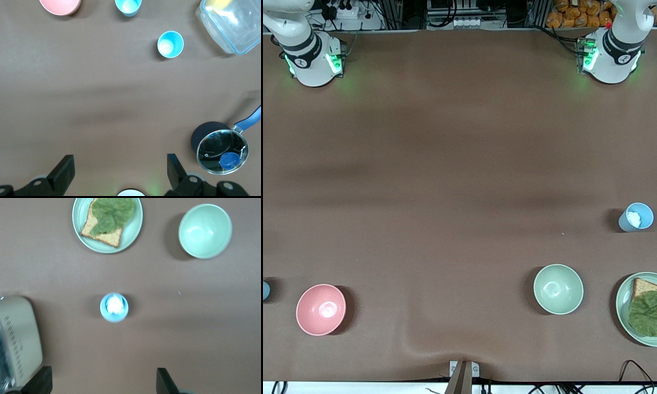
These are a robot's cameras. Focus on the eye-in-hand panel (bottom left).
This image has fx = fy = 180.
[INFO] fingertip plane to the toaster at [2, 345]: 251 millimetres
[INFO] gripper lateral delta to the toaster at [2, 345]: left: 260 millimetres
